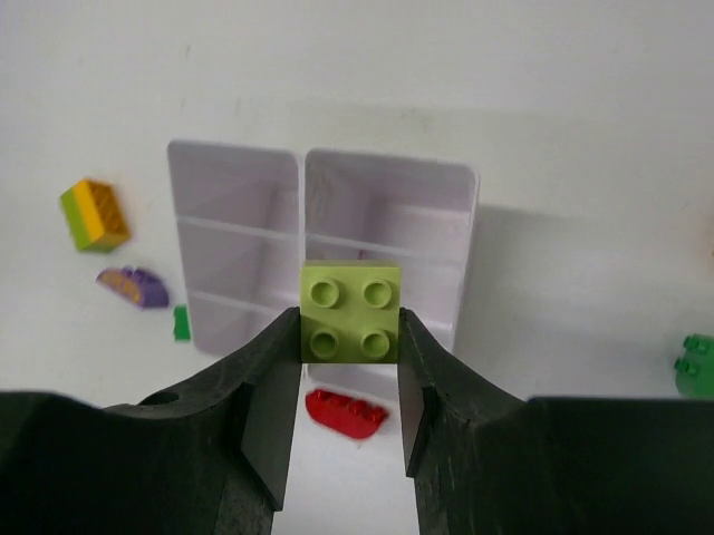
Question: Find the distance between the point at 568,48 and the camera. Answer in a sentence.
Answer: The point at 568,48 appears at a camera distance of 33.1 cm.

Question: Is the point at 447,492 less than 3.3 cm away from where the picture was taken? Yes or no?
Answer: no

Question: Let me know the depth of the point at 582,287. Answer in a sentence.
Answer: The photo places the point at 582,287 at a depth of 31.9 cm.

Question: What's the as-the-crow-flies distance from the point at 271,476 to the point at 447,492? Answer in a sentence.
Answer: The Euclidean distance from the point at 271,476 to the point at 447,492 measures 5.0 cm.

